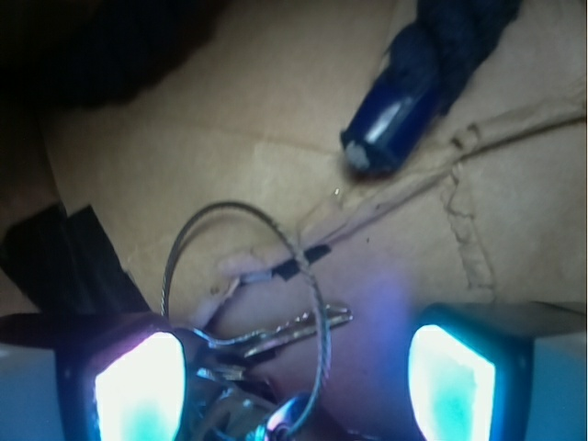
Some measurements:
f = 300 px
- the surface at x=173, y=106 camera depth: 3.1 inches
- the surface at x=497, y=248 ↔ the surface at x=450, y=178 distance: 0.7 inches
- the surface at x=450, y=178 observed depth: 2.5 inches
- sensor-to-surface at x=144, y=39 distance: 2.6 inches
